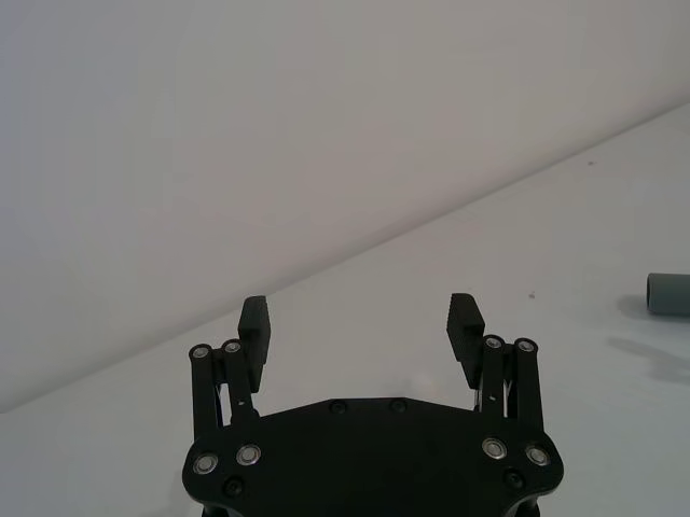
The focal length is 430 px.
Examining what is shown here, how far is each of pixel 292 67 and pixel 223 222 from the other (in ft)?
0.462

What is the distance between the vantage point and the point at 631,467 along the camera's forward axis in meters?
0.206

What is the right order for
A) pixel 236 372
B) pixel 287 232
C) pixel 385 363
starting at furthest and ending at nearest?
pixel 287 232, pixel 385 363, pixel 236 372

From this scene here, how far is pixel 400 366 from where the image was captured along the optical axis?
283mm

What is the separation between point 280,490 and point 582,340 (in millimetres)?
255

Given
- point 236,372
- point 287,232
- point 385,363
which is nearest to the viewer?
point 236,372

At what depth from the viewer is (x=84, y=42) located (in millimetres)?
276

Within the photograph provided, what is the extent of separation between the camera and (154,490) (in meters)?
0.264

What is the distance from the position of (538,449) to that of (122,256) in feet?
1.126

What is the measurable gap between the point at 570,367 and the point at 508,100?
1.045ft

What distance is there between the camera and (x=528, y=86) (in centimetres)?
47.0

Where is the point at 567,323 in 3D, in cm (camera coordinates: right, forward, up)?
(15.6, 29.4, -4.4)

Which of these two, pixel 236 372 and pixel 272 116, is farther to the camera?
pixel 272 116

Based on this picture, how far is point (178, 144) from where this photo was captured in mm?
325

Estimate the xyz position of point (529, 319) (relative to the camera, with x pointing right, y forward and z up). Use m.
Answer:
(0.133, 0.303, -0.042)

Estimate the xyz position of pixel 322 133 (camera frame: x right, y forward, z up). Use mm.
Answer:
(-18, 372, 112)

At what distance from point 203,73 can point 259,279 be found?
0.190 metres

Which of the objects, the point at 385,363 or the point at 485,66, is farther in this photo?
the point at 485,66

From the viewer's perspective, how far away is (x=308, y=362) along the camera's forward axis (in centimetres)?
29.6

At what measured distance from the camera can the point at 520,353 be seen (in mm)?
138

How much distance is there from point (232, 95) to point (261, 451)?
0.291 meters

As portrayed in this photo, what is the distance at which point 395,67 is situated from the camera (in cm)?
37.9
